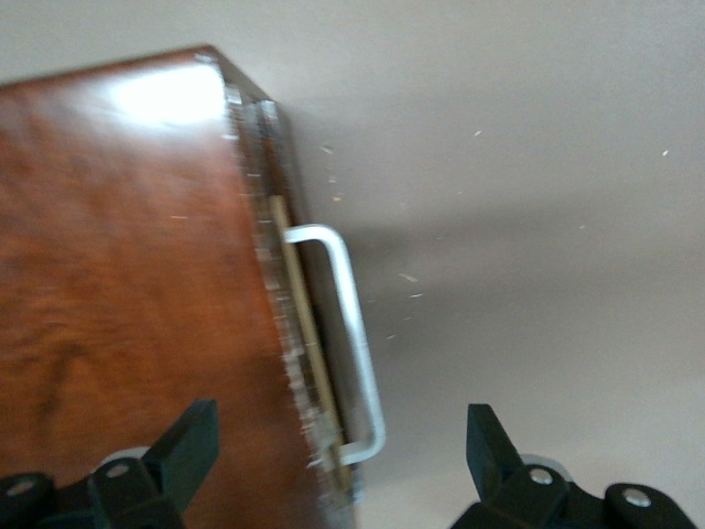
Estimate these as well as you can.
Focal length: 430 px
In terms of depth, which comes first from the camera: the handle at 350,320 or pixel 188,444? Closer: pixel 188,444
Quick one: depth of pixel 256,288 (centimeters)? It's about 20.1 centimeters away.
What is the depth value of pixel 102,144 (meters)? I'd say 0.180 meters.
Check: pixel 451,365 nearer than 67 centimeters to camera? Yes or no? yes
